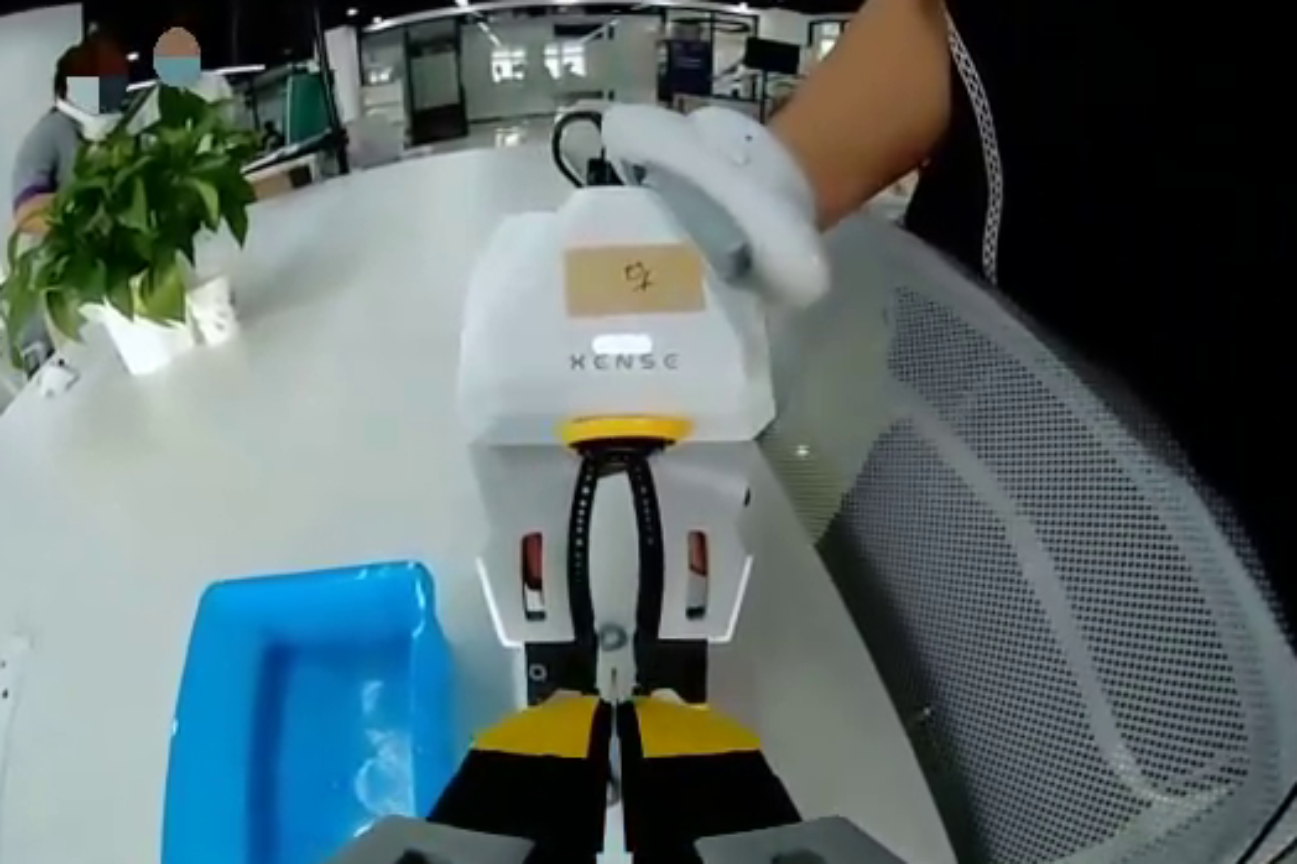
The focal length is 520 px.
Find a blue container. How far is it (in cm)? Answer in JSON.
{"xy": [313, 721], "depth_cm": 19.3}
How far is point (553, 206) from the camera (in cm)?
78.6
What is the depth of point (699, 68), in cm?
402.0
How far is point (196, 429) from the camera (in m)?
0.365
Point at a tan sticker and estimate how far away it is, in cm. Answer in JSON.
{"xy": [610, 280], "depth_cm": 9.2}
